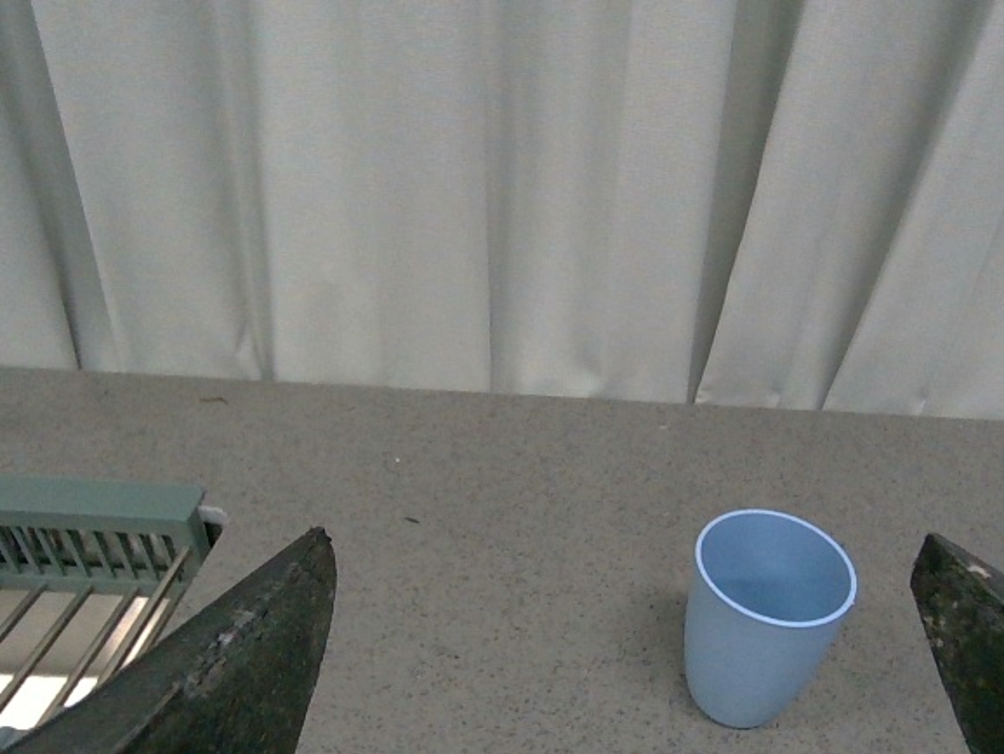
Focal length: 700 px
Suppose the fingers open to 3.6 centimetres. Is the blue cup narrow enough to slip between them?
A) Yes B) No
B
left or right: which way does the blue cup go to reach the pale green slatted rack at pixel (x=101, y=556)?
A) left B) right
A
